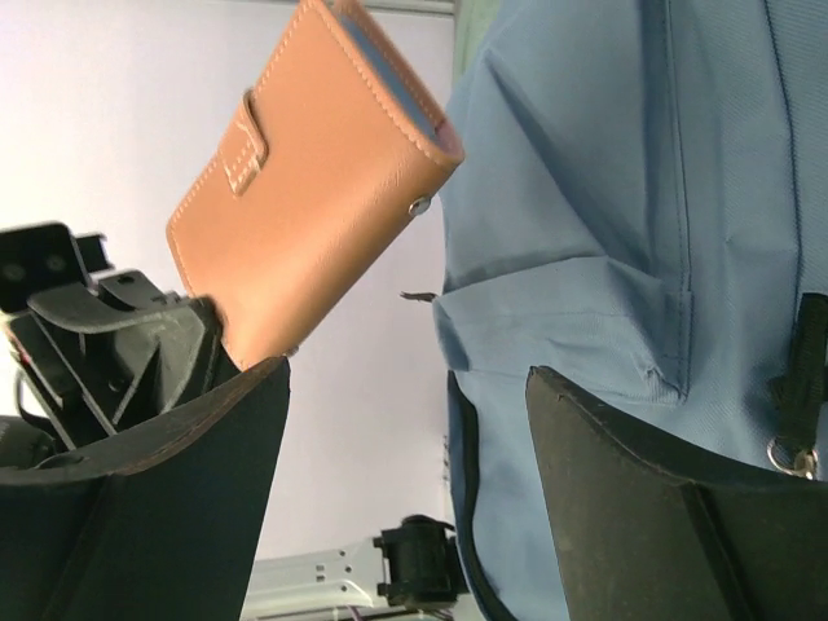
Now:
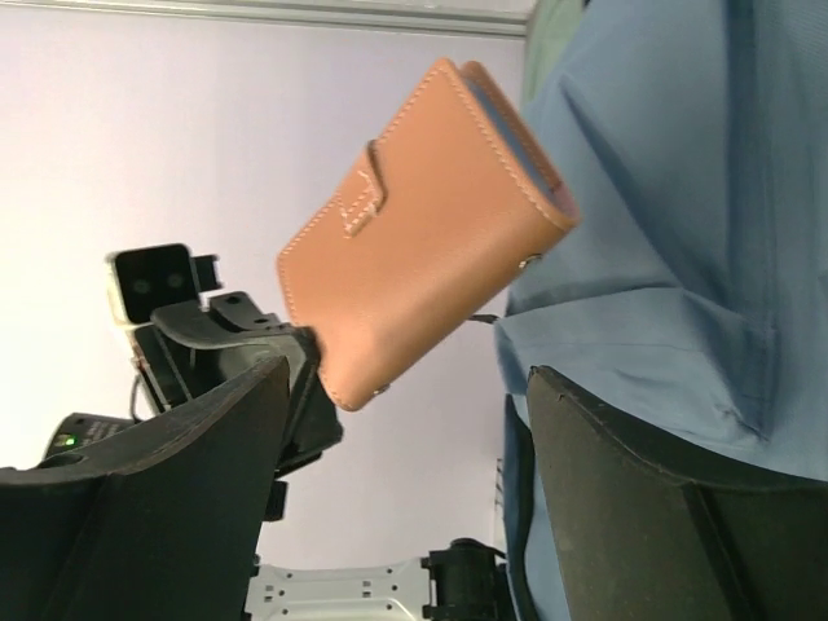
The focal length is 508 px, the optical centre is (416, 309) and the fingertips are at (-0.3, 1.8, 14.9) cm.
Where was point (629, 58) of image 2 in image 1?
[551, 34]
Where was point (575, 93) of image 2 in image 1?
[500, 68]
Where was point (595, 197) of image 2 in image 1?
[522, 171]
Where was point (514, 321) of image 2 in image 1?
[452, 298]
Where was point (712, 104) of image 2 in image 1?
[628, 78]
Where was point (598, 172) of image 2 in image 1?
[524, 146]
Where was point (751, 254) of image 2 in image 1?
[667, 222]
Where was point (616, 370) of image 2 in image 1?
[549, 339]
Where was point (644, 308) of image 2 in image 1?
[573, 277]
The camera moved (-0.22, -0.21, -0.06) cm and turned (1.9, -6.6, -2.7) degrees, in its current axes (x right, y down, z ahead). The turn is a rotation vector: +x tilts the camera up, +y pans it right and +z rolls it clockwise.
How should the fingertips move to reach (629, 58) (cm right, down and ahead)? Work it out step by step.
In image 1: (551, 34)
Lens distortion: small
Without the rotation = (551, 34) rotated by (-1.9, 6.6, 2.7) degrees = (626, 53)
Disparity in y = 53 − 58 = -5 px, too small to triangulate
Depth by eye ≈ 21.6 cm
Right of the camera ≈ 9.2 cm
Down from the camera ≈ -10.8 cm
From the fingertips = (right, down, depth) − fingertips = (9.2, -10.8, 21.6) − (-0.3, 1.8, 14.9) = (9.5, -12.6, 6.7) cm
Between the fingers? no
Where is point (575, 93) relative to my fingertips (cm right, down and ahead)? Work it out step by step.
In image 1: (500, 68)
Lens distortion: small
Without the rotation = (500, 68) rotated by (-1.9, 6.6, 2.7) degrees = (571, 88)
Disparity in y = 88 − 93 = -5 px, too small to triangulate
Depth by eye ≈ 24.2 cm
Right of the camera = (x − centre x) × depth ÷ focal length = (575 − 416) × 24.2 ÷ 508 = 7.6 cm
Down from the camera = (y − centre y) × depth ÷ focal length = (93 − 309) × 24.2 ÷ 508 = -10.3 cm
From the fingertips = (right, down, depth) − fingertips = (7.6, -10.3, 24.2) − (-0.3, 1.8, 14.9) = (7.9, -12.1, 9.3) cm
Between the fingers? no
